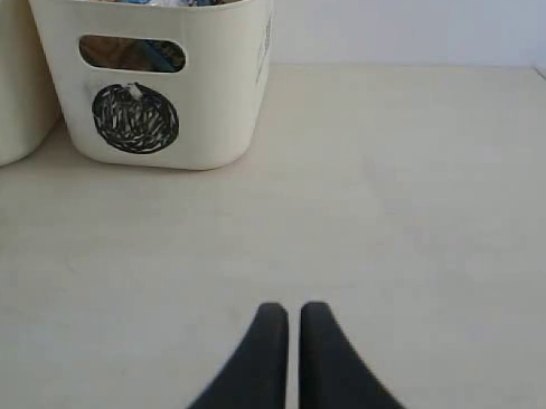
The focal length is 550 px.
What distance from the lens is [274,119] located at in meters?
0.56

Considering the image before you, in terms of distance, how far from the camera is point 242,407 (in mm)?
77

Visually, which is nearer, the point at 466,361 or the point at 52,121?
the point at 466,361

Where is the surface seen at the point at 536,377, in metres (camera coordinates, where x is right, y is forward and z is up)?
(0.153, 0.318, -0.101)

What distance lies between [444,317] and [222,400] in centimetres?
30.1

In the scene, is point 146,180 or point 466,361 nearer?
point 466,361

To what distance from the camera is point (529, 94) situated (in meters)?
0.62

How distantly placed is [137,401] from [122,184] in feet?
0.68

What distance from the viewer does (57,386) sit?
31.1cm

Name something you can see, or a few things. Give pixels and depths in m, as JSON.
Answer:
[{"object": "circle bin", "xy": [160, 60], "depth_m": 0.468}]

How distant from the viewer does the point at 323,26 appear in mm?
641

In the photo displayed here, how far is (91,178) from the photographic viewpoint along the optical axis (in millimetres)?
469

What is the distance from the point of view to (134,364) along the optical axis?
12.66 inches

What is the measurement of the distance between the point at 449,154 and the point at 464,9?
0.22 metres

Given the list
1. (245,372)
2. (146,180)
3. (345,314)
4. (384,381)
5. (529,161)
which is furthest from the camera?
(529,161)

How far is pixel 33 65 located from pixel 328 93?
299 mm

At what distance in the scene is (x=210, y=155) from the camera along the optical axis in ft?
1.53

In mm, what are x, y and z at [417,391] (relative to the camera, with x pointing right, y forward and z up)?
(81, 309, -105)
